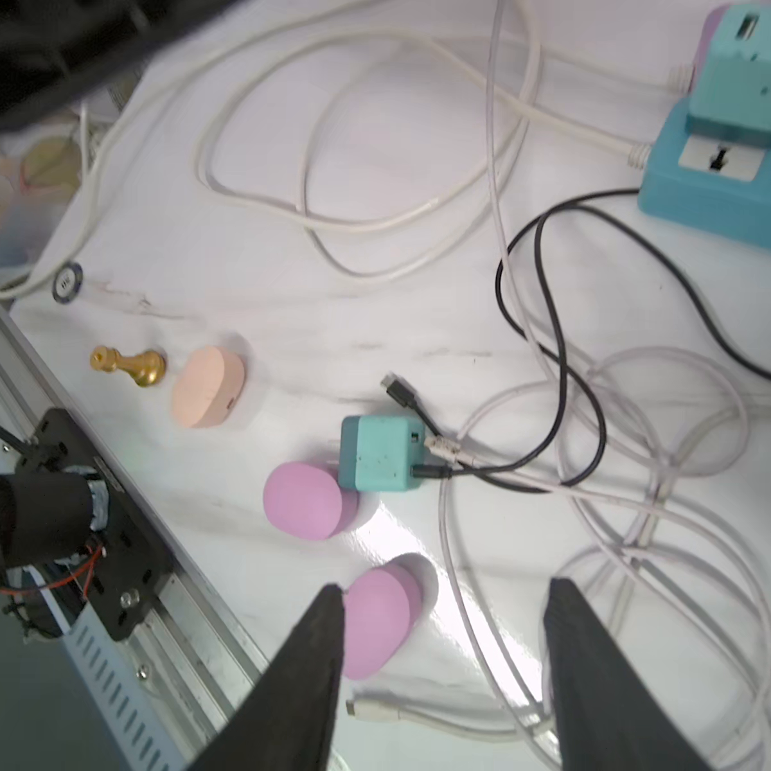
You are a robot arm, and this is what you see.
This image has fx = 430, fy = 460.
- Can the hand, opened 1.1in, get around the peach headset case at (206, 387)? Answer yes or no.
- No.
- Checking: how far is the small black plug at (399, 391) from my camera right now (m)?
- 0.275m.
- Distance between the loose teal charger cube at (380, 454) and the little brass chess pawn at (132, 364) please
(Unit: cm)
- 23.3cm.
